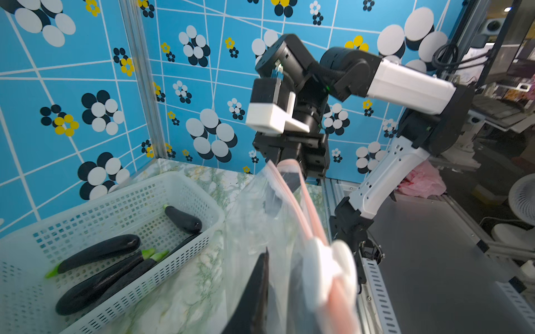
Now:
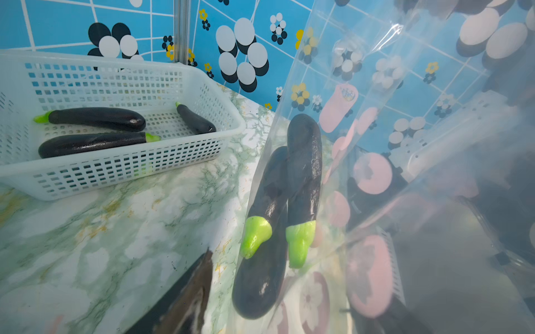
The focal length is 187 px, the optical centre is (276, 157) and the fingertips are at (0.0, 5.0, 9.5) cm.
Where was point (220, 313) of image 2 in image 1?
out of view
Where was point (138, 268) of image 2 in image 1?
out of view
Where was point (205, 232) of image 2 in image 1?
[210, 328]
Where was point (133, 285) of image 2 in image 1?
out of view
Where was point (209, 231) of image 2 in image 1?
[213, 326]
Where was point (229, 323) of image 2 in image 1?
out of view
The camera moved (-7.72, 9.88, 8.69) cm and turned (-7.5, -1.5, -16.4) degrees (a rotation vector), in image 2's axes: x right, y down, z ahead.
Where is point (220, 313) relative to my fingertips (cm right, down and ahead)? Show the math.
Same point in image 1: out of view, so can't triangulate
Depth ≈ 25.7 cm
Right of the camera ≈ -7.7 cm
Down from the camera ≈ 20.1 cm
From the fingertips = (right, down, depth) - fingertips = (-7.7, 20.1, 25.7) - (0.0, 5.0, 9.5) = (-7.7, 15.1, 16.2) cm
If I closed now, would that point be between the fingertips? no
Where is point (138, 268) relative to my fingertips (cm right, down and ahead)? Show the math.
Same point in image 1: out of view, so can't triangulate
Depth ≈ 25.9 cm
Right of the camera ≈ -19.1 cm
Down from the camera ≈ 14.5 cm
From the fingertips = (right, down, depth) - fingertips = (-19.1, 14.5, 25.9) - (0.0, 5.0, 9.5) = (-19.1, 9.5, 16.4) cm
If I closed now, would that point be between the fingertips? no
